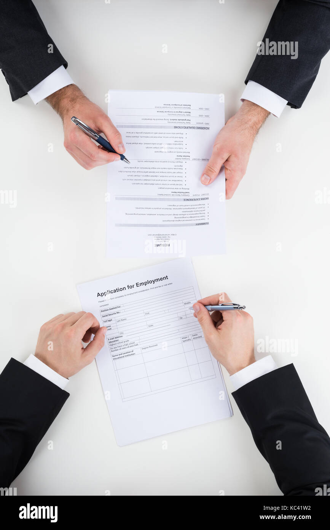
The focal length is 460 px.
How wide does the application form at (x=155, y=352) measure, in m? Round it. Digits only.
0.20
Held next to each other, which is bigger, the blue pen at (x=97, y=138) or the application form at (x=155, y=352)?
application form
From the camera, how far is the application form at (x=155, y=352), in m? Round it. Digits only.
0.83
